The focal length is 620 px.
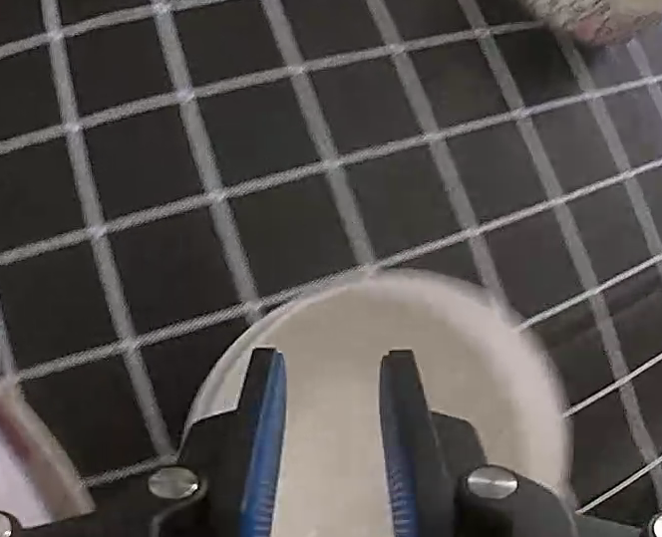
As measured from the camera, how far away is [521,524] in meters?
0.070

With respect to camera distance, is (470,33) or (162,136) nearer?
(162,136)

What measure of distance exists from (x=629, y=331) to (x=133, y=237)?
0.236 m

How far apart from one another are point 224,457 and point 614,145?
11.15 inches

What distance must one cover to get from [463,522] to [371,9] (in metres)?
0.260

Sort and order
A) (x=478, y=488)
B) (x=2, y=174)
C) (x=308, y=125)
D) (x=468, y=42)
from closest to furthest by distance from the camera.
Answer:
(x=478, y=488) → (x=2, y=174) → (x=308, y=125) → (x=468, y=42)

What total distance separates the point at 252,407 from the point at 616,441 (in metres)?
0.230

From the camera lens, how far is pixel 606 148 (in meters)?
0.296

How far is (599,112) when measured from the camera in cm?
29.9

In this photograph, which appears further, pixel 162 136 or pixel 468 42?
pixel 468 42

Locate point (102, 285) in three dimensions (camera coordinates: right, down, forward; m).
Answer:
(-0.090, 0.008, 0.230)

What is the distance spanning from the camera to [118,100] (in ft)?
0.802

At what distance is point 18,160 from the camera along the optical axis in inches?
9.06

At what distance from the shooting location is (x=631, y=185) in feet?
0.967

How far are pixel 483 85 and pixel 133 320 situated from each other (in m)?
0.197

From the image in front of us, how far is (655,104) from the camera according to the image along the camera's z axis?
1.022 feet

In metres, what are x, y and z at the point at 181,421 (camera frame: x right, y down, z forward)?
(-0.057, 0.060, 0.227)

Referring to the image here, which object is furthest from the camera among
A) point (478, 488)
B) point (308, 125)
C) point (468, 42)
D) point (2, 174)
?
point (468, 42)

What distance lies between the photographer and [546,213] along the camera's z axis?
279 mm

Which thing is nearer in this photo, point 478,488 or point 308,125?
point 478,488

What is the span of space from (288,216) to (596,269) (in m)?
0.152

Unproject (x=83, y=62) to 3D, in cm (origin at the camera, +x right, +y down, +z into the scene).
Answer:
(-11.0, -8.9, 24.4)

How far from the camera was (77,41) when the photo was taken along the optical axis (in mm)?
245
